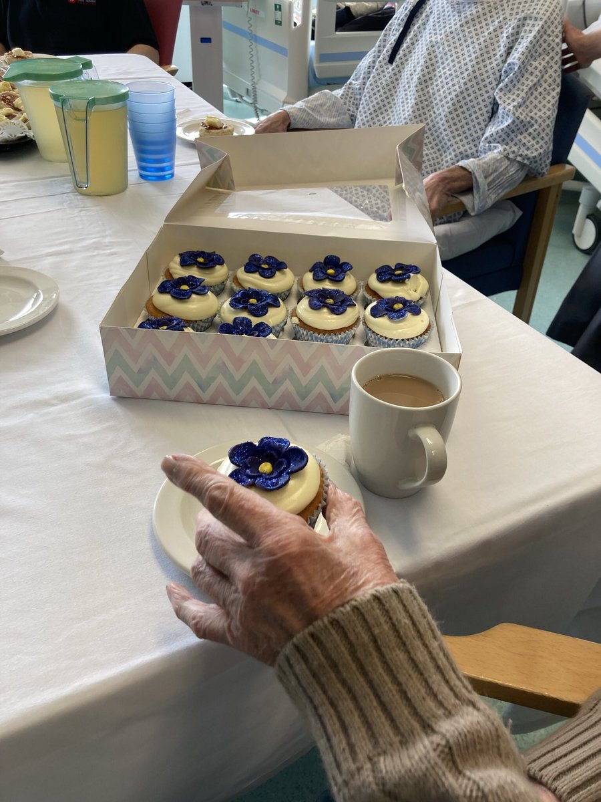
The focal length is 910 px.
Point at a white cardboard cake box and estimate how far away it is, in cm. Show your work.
Position in the image: (299, 237)
Edges: (113, 394), (421, 141)
Apparent size = √((421 − 113)² + (394 − 141)²) = 399 px
True size ≈ 42.6 cm
Distance = focal length × true size / apparent size = 910 × 42.6 / 399 = 97.2 cm
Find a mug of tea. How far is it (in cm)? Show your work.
Position in the image: (401, 418)
Edges: (392, 497), (409, 348)
Apparent size = √((409 − 392)² + (497 − 348)²) = 150 px
True size ≈ 11.6 cm
Distance = focal length × true size / apparent size = 910 × 11.6 / 150 = 70.4 cm
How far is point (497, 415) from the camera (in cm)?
80.7
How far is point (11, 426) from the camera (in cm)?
77.1
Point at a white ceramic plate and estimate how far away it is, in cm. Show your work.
Position in the image: (187, 508)
Edges: (152, 525), (346, 469)
Apparent size = √((346 − 152)² + (525 − 469)²) = 202 px
True size ≈ 15.3 cm
Distance = focal length × true size / apparent size = 910 × 15.3 / 202 = 68.9 cm
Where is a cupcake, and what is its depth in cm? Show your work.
Position in the image: (280, 474)
Edges: (230, 449), (324, 498)
Apparent size = √((324 − 230)² + (498 − 449)²) = 106 px
True size ≈ 7.9 cm
Distance = focal length × true size / apparent size = 910 × 7.9 / 106 = 67.8 cm
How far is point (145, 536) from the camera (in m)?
0.685
